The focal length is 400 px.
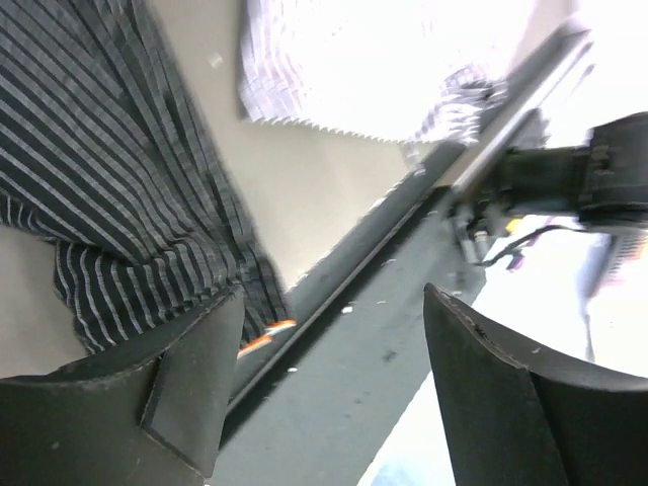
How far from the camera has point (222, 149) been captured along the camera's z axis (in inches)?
7.60

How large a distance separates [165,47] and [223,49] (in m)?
0.04

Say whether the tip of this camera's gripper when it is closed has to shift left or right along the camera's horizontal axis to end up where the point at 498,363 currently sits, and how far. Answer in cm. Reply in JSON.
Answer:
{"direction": "right", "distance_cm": 3.3}

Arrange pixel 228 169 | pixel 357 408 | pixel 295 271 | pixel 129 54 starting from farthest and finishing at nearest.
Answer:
1. pixel 357 408
2. pixel 295 271
3. pixel 228 169
4. pixel 129 54

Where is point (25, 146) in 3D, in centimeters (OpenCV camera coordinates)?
(-9.2, -2.9, 11.8)

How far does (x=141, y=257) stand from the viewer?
0.14 metres

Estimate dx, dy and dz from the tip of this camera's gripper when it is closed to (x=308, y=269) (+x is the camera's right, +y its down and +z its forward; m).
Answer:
(-0.014, -0.003, 0.090)

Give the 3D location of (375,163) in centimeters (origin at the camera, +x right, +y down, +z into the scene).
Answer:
(3.1, -5.4, 26.9)

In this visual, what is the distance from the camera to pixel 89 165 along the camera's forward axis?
0.422 ft

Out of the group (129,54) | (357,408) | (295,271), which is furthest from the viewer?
(357,408)

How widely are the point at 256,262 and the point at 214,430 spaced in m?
0.08

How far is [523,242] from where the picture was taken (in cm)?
42.2

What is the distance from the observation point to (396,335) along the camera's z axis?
299 millimetres

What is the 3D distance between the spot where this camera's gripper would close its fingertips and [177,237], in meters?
0.06

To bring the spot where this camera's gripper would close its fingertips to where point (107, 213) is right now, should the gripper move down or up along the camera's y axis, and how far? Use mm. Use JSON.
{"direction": "up", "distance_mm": 29}

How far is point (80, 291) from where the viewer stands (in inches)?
5.41

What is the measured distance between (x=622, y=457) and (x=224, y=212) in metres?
0.15

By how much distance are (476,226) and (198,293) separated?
0.875 ft

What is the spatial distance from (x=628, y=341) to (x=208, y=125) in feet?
2.40

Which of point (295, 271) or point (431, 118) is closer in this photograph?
point (295, 271)

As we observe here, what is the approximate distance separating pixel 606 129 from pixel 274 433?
320 mm

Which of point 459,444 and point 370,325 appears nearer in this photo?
point 459,444

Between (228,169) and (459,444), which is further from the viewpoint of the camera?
(228,169)

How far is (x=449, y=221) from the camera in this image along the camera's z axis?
1.099 feet

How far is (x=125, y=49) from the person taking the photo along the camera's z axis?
0.463ft

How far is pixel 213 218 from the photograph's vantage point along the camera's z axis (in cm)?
16.7

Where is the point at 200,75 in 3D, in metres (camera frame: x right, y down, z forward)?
(-0.059, -0.078, 0.182)
